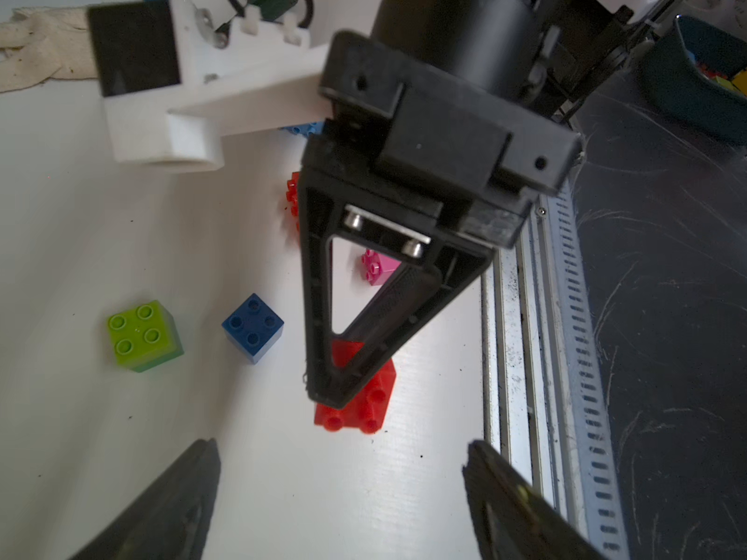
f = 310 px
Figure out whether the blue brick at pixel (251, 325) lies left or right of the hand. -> left
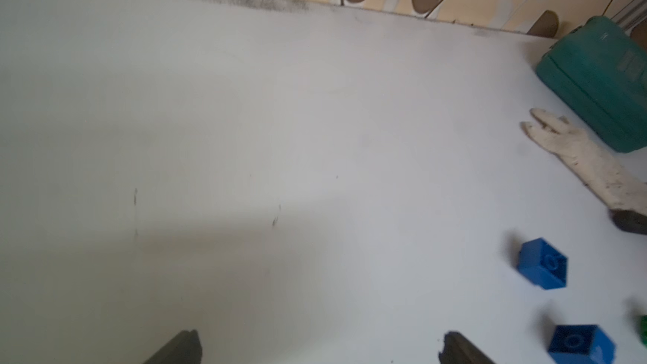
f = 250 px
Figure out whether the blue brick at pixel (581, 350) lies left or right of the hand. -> right
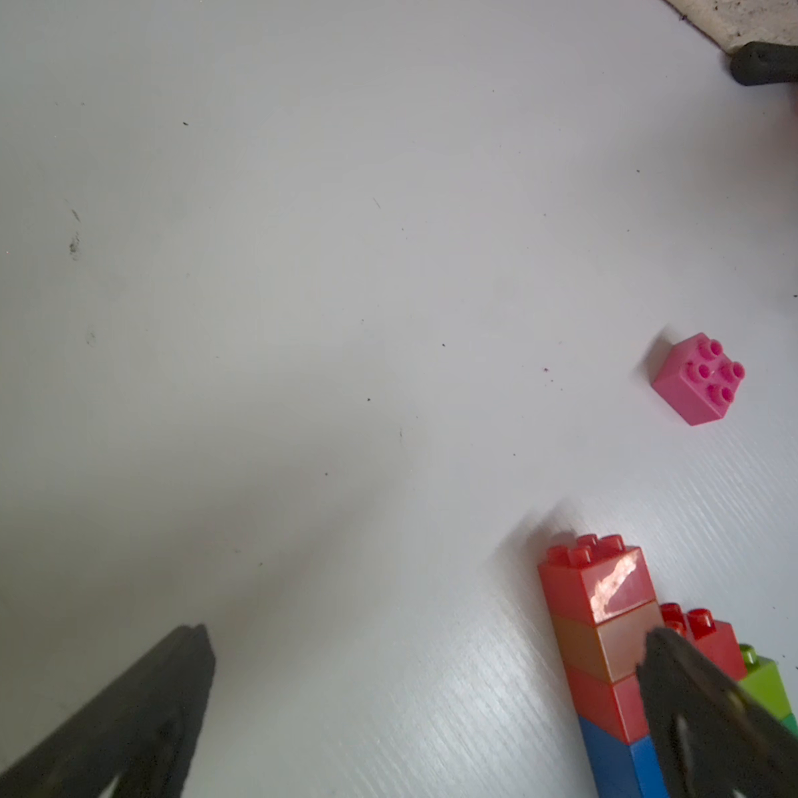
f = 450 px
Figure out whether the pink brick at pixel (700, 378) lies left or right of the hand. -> right
